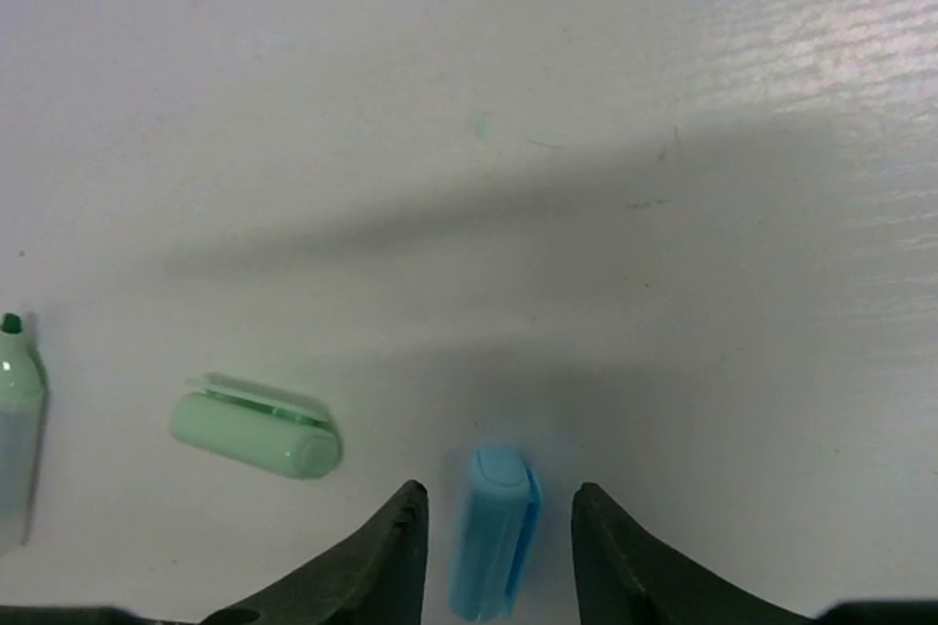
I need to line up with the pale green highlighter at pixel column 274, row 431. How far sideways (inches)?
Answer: left by 2.3 in
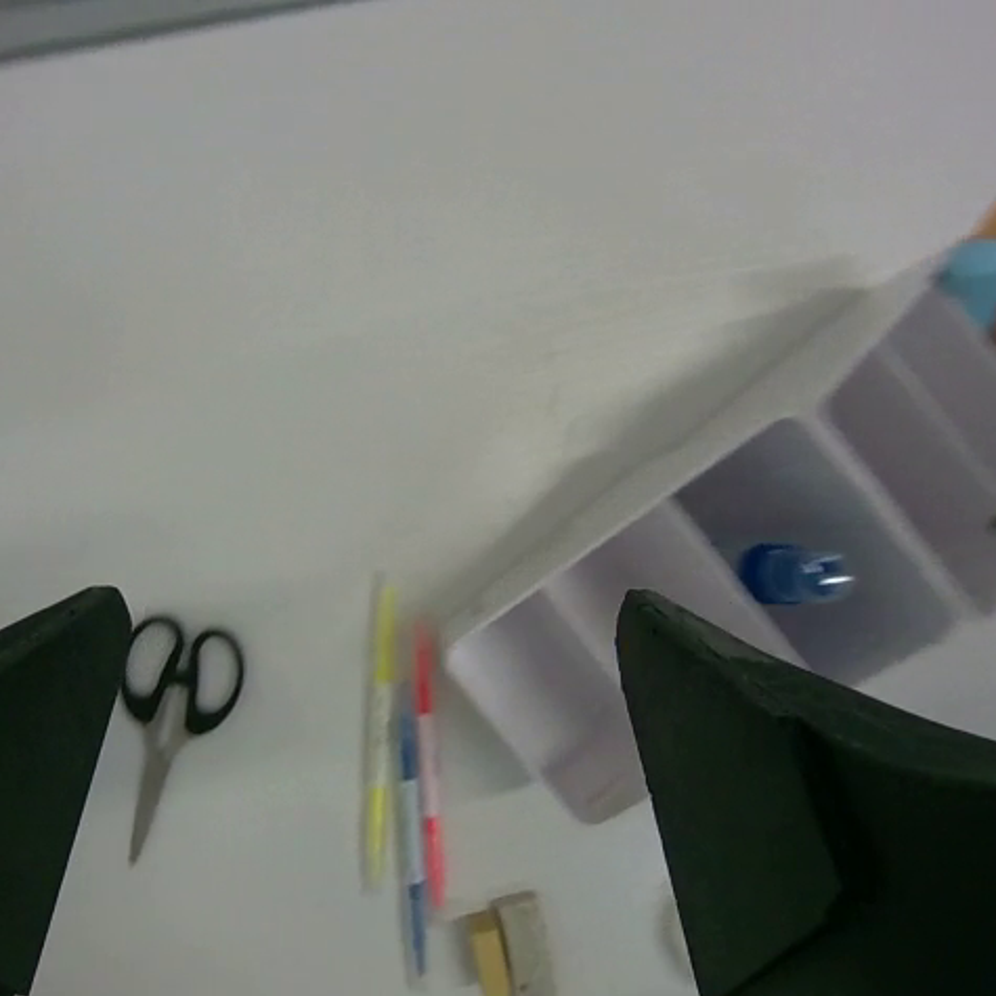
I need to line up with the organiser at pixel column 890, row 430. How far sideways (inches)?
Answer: right by 7.6 in
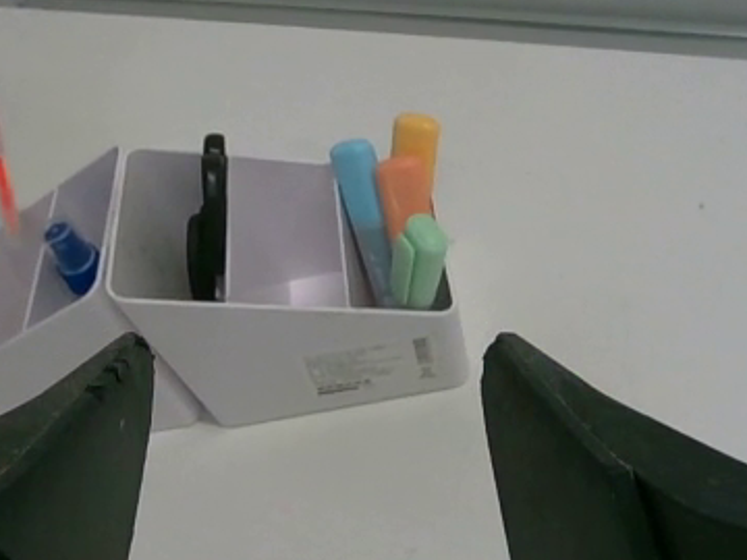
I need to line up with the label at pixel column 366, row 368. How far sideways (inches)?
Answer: right by 0.9 in
